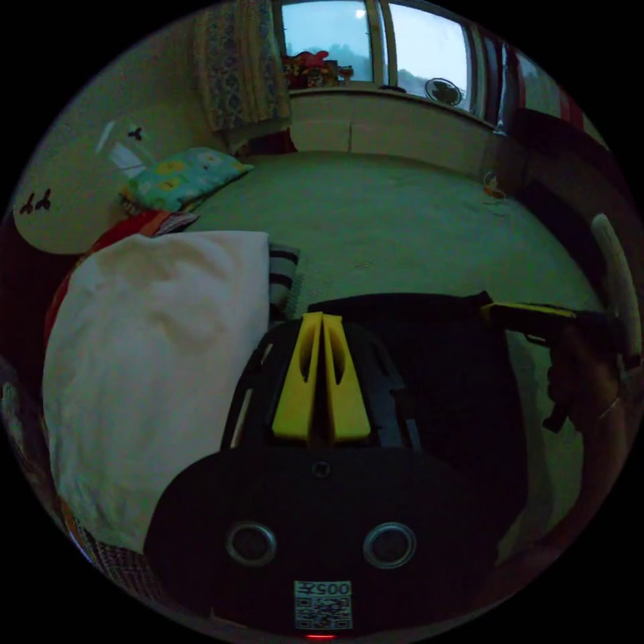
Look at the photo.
[request] In this picture, how far from the camera is the spot at [182, 379]? A rough figure will do.
[reply] 148 mm
[request] In this picture, how far from the camera is the spot at [198, 309]? A rough figure will do.
[reply] 173 mm
[request] In this picture, how far from the camera is the spot at [168, 280]? A rough figure will do.
[reply] 179 mm
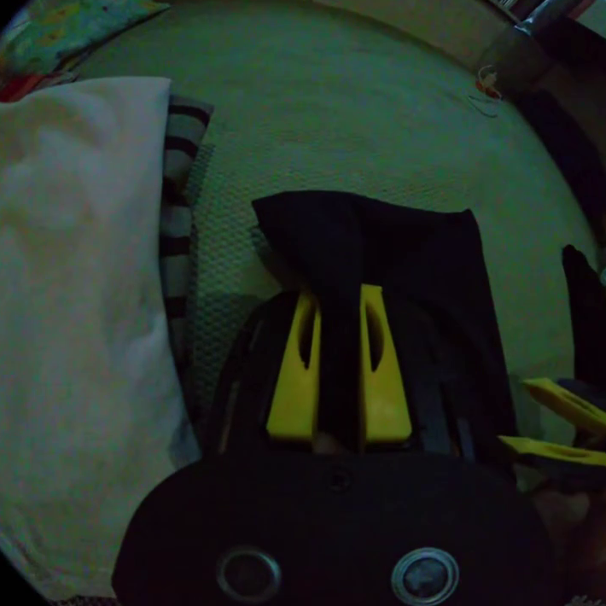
[request] In this picture, how far from the camera is the spot at [236, 253]? A rough figure will do.
[reply] 248 mm
[request] In this picture, how far from the camera is the spot at [400, 142]? A rough figure will do.
[reply] 353 mm
[request] In this picture, how far from the camera is the spot at [370, 189]? A rough figure will do.
[reply] 305 mm
